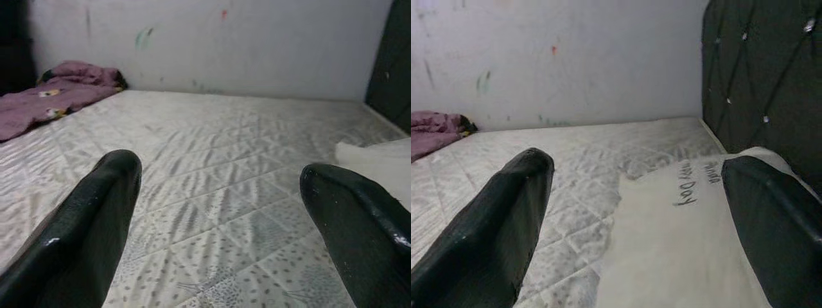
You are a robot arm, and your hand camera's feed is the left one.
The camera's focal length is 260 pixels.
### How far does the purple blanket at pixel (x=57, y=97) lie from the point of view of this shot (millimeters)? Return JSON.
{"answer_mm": 1200}

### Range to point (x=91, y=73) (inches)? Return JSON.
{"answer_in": 54.8}

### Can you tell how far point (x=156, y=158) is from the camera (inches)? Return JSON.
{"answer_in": 28.2}

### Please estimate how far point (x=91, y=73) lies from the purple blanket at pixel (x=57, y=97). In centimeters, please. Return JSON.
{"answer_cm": 26.5}

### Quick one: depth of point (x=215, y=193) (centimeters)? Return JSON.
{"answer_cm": 56.8}

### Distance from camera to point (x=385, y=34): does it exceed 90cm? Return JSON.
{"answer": true}

